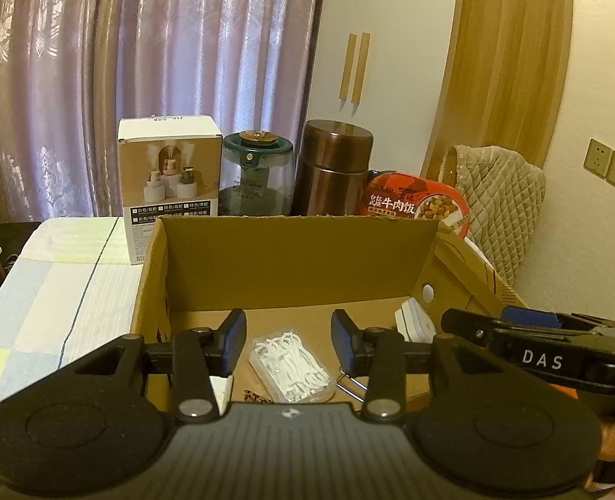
The depth of the open cardboard box at (294, 261) is 353 mm.
The green lid at (275, 148) lies at roughly 420 mm from the camera.
From the lens, the brown metal canister at (333, 171) is about 457 mm away.
The Euclidean distance from the brown metal canister at (333, 171) to the checked cloth at (62, 300) measures 416 mm.
The estimated distance from the red meal bowl at (419, 205) to the open cardboard box at (294, 261) is 285 mm.
Between the checked cloth at (62, 300) and the spot at (139, 94), the one more in the foreground is the checked cloth at (62, 300).
